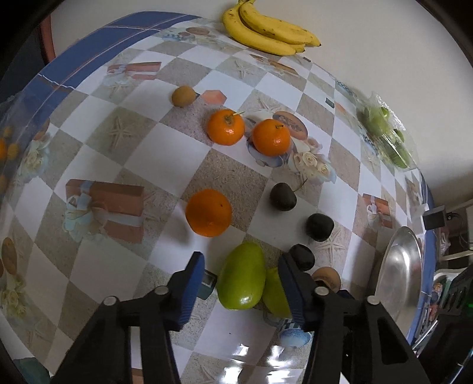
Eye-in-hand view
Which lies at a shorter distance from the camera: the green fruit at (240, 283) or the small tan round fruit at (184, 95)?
the green fruit
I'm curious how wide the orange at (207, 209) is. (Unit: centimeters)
about 3.4 cm
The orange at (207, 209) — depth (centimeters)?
about 12.8 cm
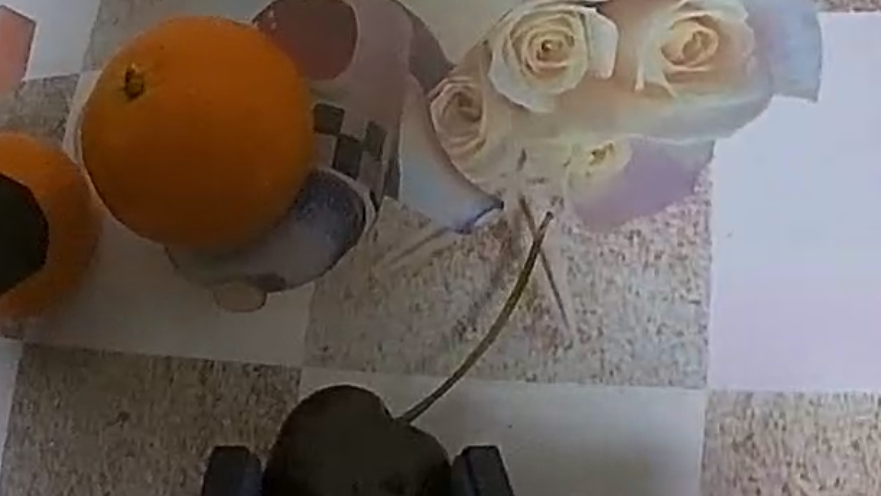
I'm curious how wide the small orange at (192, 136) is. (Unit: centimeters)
about 3.8 cm
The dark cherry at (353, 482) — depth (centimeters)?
about 11.8 cm
